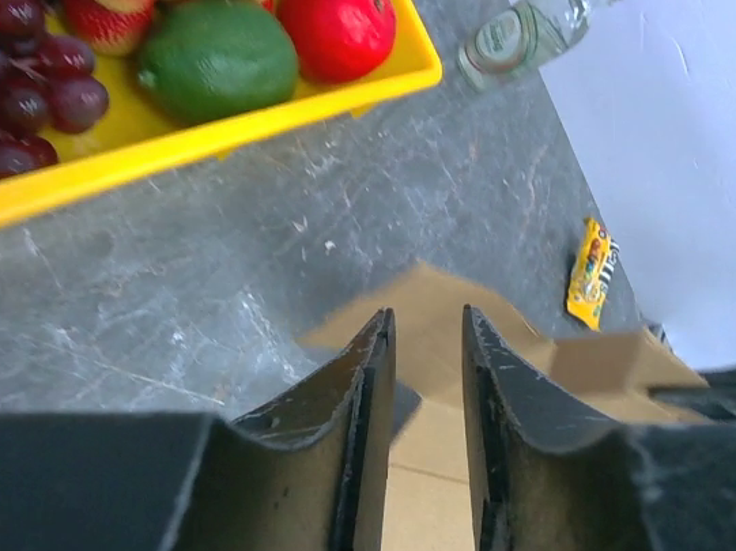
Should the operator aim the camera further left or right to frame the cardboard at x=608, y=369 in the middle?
right

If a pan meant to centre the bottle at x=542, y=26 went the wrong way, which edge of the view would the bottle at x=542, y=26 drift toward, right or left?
right

